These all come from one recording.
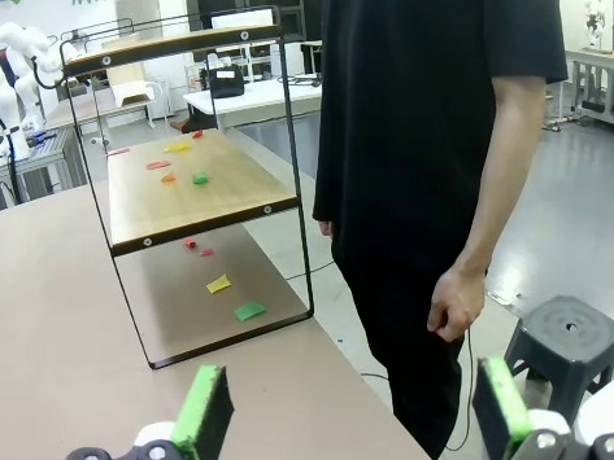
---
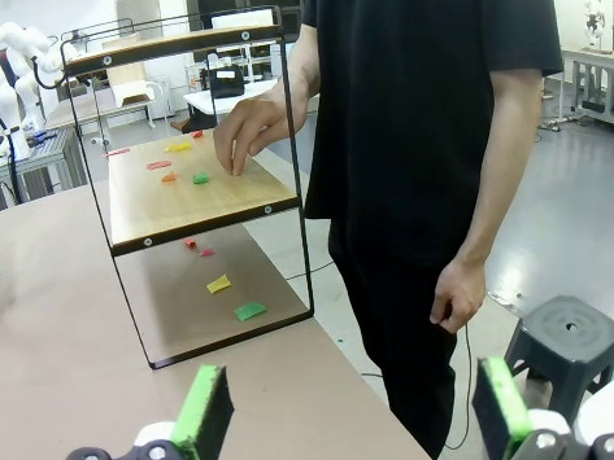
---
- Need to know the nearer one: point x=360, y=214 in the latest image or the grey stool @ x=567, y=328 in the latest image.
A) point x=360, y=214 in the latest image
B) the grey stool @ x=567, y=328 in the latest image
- A) point x=360, y=214 in the latest image
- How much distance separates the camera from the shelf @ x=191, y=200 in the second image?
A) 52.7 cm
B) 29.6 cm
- A) 52.7 cm
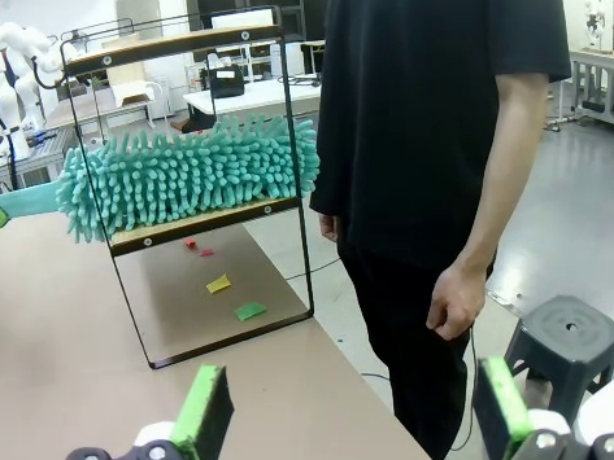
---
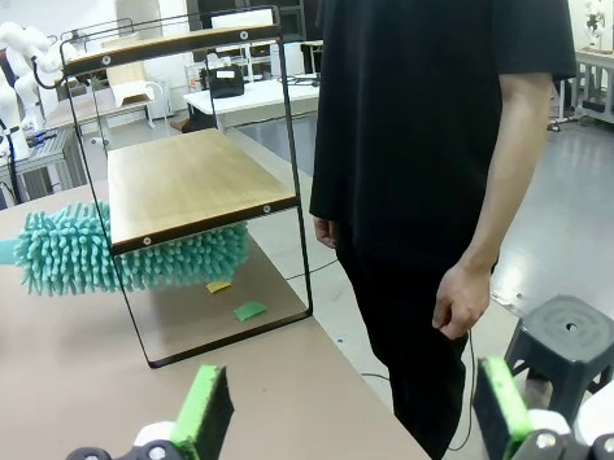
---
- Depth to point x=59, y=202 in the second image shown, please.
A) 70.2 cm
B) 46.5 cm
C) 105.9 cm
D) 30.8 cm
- C) 105.9 cm
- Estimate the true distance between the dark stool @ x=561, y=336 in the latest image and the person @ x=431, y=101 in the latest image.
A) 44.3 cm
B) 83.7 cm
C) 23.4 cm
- B) 83.7 cm
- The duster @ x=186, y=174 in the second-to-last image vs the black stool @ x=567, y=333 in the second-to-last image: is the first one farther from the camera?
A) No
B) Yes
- A) No
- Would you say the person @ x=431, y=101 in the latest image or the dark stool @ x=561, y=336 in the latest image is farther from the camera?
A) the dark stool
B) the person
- A) the dark stool
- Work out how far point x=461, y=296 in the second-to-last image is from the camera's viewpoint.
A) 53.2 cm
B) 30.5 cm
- A) 53.2 cm
